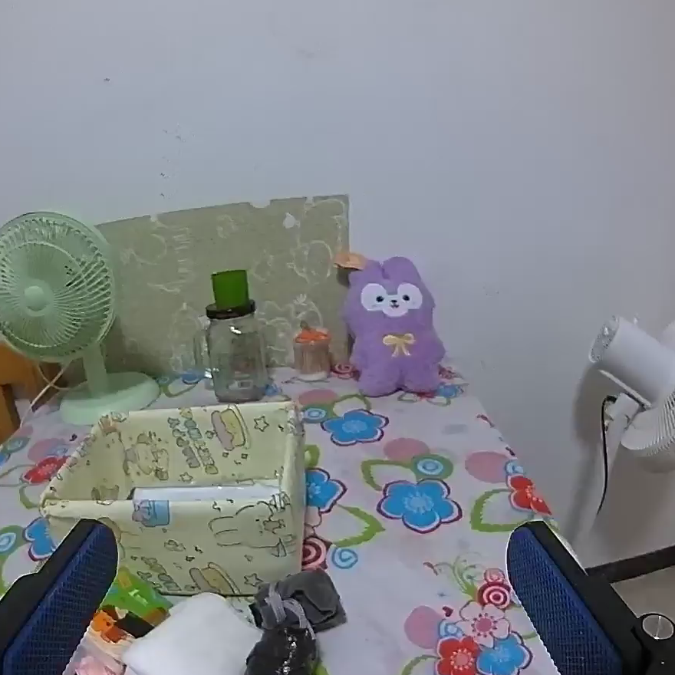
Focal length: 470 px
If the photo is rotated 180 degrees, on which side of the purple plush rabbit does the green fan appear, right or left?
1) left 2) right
2) right
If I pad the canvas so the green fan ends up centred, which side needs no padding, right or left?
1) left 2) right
2) right
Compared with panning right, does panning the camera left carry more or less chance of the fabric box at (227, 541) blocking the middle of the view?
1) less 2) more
2) more
